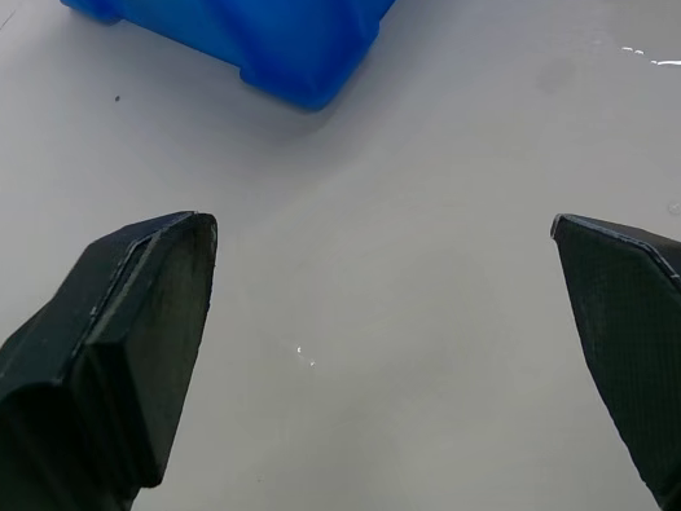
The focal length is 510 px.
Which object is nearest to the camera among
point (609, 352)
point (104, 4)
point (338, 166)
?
point (609, 352)

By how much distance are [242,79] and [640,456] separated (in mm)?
187

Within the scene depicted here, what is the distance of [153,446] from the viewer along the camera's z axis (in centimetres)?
6.7

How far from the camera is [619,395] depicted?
0.249 feet

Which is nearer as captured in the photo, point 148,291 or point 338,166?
point 148,291

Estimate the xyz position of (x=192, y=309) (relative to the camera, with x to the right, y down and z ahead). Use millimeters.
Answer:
(-24, 9, 84)

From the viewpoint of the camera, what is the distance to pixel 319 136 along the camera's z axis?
194 millimetres

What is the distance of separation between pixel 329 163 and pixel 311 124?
0.071 ft

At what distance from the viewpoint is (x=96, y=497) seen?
0.064 metres

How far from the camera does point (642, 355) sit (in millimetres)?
69

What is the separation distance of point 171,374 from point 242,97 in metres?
0.164

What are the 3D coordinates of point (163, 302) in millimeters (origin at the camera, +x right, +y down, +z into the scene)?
(-24, 6, 70)

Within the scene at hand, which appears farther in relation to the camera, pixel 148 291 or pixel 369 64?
pixel 369 64

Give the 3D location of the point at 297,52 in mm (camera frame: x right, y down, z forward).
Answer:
(-15, -71, 180)

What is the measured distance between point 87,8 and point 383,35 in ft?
0.546

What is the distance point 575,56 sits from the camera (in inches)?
7.23

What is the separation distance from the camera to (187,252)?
0.081m

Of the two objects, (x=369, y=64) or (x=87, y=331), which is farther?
(x=369, y=64)

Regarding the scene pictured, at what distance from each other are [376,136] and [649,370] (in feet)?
0.445

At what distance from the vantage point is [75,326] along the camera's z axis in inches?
2.33

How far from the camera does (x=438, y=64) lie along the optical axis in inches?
7.66

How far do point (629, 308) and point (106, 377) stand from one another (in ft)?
0.229

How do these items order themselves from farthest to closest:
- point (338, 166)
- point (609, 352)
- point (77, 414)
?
point (338, 166)
point (609, 352)
point (77, 414)
